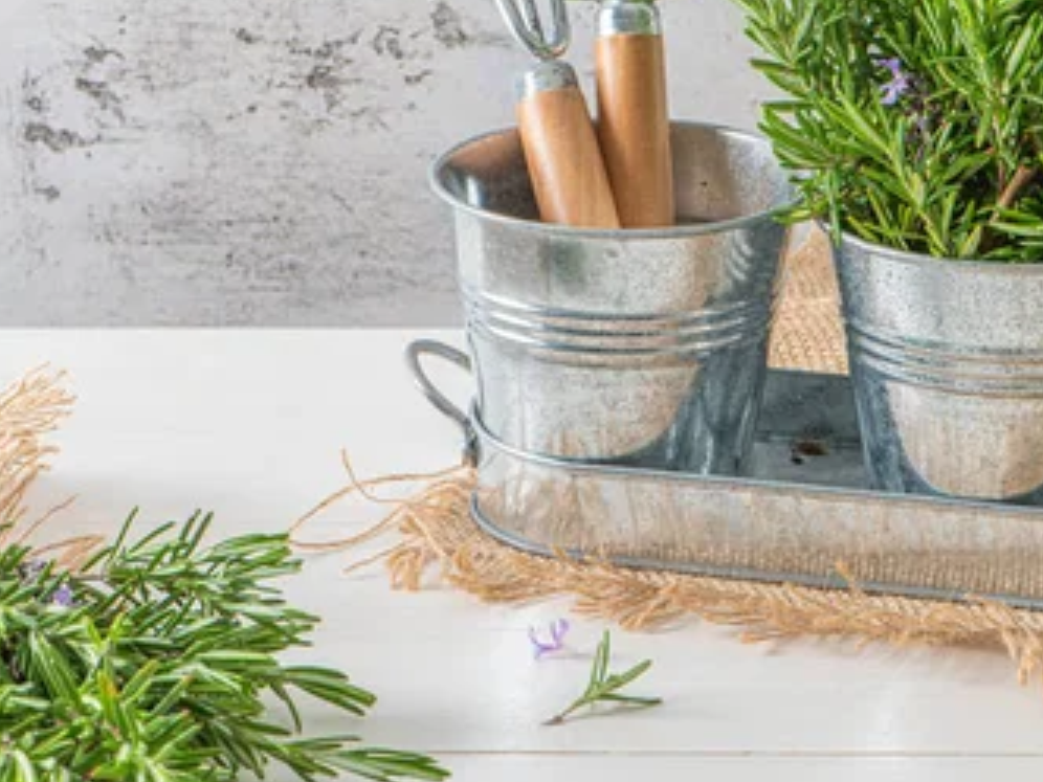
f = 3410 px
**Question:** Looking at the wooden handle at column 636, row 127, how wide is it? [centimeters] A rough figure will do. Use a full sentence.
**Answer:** Edge to edge, the wooden handle at column 636, row 127 spans 2 centimeters.

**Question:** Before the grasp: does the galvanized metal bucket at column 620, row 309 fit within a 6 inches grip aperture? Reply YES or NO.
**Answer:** YES

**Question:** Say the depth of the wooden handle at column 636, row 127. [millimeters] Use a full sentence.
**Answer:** In this image, the depth of the wooden handle at column 636, row 127 is roughly 1072 millimeters.

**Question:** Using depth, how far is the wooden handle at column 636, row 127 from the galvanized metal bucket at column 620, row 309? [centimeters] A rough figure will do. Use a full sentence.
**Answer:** The distance separating the wooden handle at column 636, row 127 and the galvanized metal bucket at column 620, row 309 is roughly 7 centimeters.

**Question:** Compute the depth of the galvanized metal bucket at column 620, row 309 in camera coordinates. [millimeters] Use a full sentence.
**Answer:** Relative to the camera, the galvanized metal bucket at column 620, row 309 sits at a depth of 1026 millimeters.

